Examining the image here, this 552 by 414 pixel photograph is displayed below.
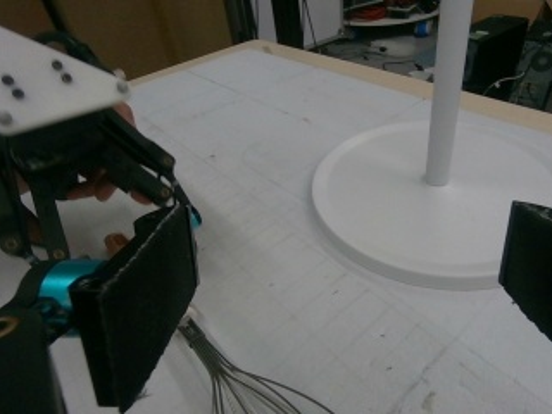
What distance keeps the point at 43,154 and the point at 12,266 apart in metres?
0.145

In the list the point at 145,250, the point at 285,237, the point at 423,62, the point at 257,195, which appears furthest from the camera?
the point at 423,62

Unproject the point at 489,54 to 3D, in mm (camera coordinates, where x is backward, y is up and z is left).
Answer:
(-1454, 625, -871)

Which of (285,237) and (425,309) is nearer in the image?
(425,309)

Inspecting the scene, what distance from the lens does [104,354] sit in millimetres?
65

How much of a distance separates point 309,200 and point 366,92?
0.762 ft

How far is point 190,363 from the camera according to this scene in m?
0.223

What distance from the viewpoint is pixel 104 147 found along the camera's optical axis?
243 mm

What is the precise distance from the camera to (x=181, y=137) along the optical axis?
0.454 m

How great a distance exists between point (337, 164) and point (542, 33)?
1.619m

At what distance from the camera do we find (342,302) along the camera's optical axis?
0.772 ft

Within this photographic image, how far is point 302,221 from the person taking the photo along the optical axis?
0.991ft

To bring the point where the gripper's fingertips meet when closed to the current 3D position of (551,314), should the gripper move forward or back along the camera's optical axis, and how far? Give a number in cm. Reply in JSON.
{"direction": "back", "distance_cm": 3.5}

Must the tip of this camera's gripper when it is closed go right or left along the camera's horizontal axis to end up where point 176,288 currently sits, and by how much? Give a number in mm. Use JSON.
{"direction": "left", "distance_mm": 41}

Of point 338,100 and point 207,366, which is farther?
point 338,100

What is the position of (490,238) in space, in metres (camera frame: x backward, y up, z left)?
(-0.239, -0.021, -0.144)

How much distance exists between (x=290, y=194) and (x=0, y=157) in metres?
0.201

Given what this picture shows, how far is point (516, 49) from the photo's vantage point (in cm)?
151.4

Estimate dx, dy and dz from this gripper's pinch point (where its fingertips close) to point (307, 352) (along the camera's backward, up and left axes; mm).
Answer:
(-103, -77, 0)

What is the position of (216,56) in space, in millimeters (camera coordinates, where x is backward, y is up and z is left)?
(-727, 289, 112)

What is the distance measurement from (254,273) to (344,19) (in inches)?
113.28

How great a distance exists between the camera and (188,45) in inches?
77.11

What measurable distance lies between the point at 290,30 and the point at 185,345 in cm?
145.9

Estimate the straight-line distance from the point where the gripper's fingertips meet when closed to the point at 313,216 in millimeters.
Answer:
194

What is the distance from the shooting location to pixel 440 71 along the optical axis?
23.9 cm

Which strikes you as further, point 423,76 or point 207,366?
point 423,76

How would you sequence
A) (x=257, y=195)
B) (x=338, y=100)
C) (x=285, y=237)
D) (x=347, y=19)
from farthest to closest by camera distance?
(x=347, y=19) → (x=338, y=100) → (x=257, y=195) → (x=285, y=237)
